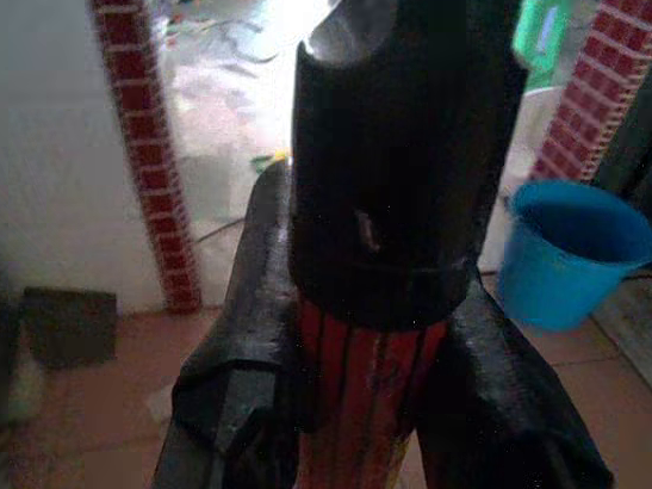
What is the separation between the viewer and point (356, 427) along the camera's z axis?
7.2cm

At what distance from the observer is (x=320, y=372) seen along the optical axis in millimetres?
67

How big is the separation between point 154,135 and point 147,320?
0.411 meters

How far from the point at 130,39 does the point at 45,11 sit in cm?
10.4

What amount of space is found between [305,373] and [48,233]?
913 mm

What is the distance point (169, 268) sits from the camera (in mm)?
927

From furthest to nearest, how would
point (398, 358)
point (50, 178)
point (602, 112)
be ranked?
point (602, 112)
point (50, 178)
point (398, 358)

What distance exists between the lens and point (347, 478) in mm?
85

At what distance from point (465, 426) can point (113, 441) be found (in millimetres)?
900

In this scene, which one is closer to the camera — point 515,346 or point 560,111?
point 515,346

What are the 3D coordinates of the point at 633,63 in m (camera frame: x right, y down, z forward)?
(0.582, -0.342, 0.926)

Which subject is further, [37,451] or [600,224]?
[600,224]

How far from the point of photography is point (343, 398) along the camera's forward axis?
68 mm

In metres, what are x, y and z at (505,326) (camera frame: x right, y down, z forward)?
(0.025, 0.011, 0.069)

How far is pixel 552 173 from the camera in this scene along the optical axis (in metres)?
1.159

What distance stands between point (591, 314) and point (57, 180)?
3.591 feet

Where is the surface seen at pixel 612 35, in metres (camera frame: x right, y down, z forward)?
(0.564, -0.413, 0.963)

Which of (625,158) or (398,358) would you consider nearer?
(398,358)

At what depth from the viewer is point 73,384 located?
877 millimetres

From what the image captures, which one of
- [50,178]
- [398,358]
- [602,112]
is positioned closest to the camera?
[398,358]

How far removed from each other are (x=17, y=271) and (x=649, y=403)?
1.201 metres

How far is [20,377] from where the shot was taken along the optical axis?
2.702 ft

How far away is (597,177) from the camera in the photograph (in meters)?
1.076
